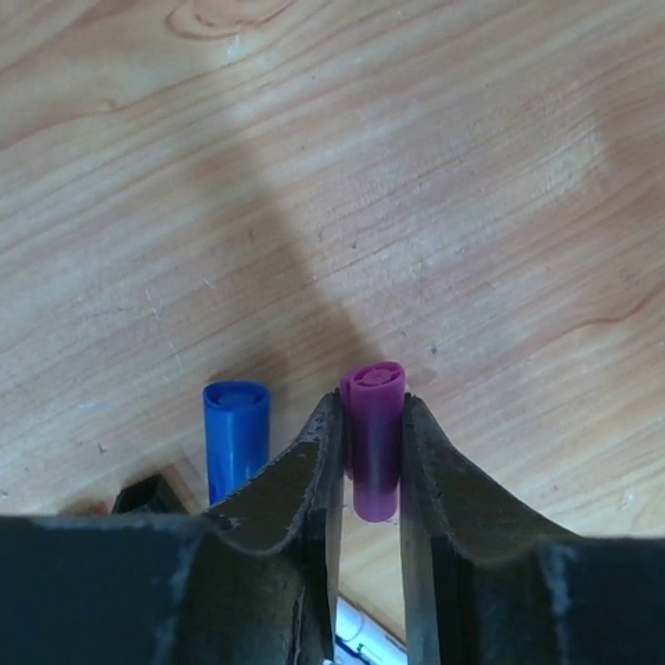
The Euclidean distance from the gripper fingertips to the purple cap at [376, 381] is 2 cm.
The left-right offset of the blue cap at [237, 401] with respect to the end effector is 3 cm left.
